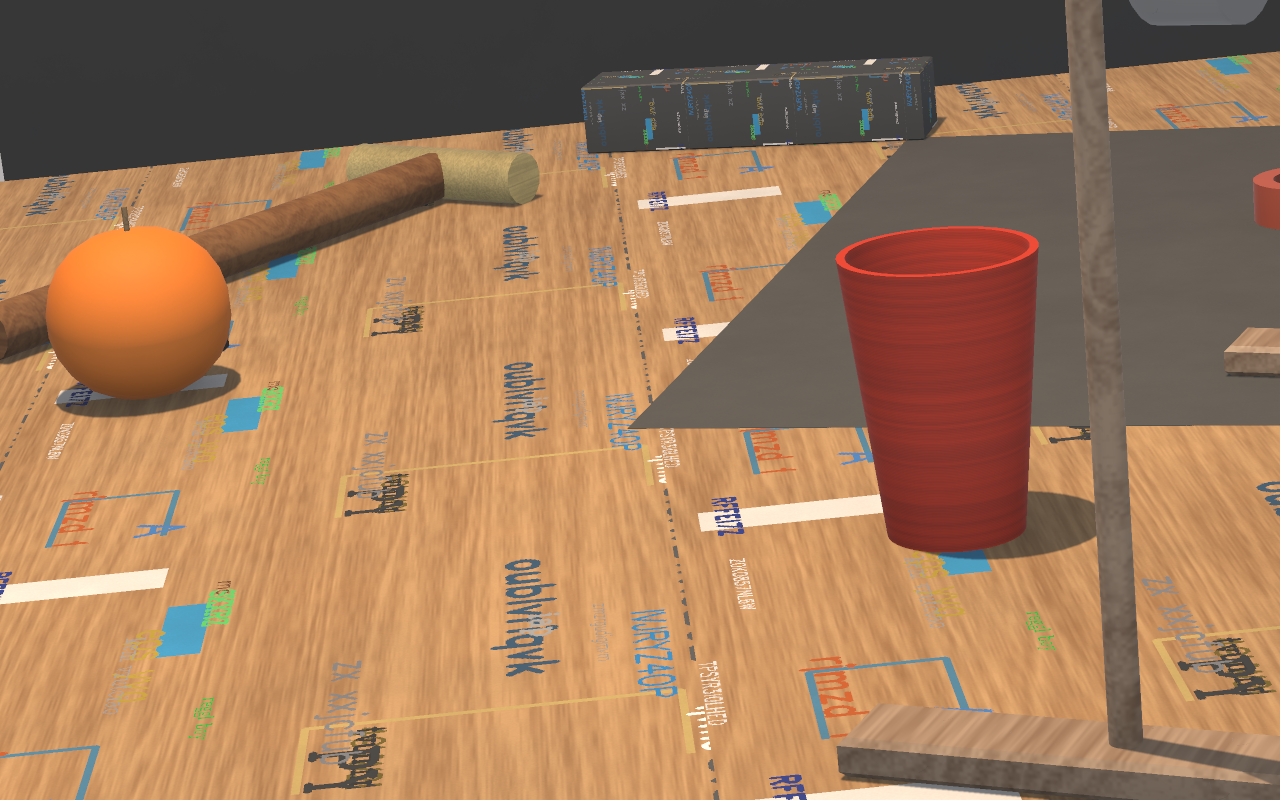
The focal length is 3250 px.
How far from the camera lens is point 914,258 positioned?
112.1cm

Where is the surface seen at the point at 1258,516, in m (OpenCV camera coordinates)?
(0.209, 0.039, 1.101)

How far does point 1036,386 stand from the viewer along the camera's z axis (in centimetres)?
127.4

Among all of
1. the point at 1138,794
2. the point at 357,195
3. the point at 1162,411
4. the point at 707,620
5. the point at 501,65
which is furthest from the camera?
the point at 501,65

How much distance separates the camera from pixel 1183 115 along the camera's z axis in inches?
68.51

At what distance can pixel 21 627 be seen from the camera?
1112 millimetres

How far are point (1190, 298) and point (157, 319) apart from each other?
43.5 cm

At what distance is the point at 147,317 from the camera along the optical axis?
1344 millimetres

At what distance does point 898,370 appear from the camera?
1.076 meters

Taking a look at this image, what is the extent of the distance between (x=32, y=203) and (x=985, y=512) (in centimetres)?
86.0

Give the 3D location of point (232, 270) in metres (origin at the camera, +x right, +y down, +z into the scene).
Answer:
(-0.198, -0.063, 1.577)

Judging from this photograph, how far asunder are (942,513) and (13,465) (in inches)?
16.29

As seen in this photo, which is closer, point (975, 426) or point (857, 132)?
point (975, 426)

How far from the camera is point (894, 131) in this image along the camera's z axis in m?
1.744

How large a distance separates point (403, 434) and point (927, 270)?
26.6 cm

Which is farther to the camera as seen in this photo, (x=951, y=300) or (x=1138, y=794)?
(x=951, y=300)

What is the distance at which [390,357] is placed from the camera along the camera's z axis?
1.412 meters

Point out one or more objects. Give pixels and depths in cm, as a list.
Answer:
- cup (946, 379): 107.1 cm
- box (760, 105): 175.9 cm
